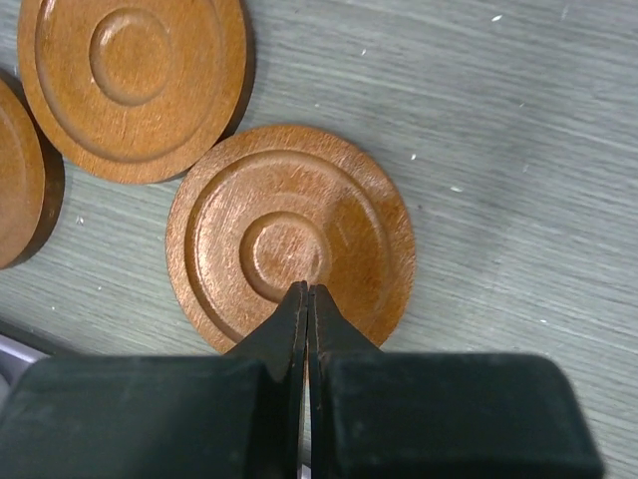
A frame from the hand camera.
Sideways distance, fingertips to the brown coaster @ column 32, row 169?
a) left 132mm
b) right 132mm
a)
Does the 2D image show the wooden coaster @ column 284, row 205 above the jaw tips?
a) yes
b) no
a)
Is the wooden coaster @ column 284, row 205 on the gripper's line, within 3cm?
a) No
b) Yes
b)
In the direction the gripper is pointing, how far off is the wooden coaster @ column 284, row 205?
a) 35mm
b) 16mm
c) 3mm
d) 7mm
a)
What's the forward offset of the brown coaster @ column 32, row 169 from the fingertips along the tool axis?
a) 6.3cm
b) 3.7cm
a)
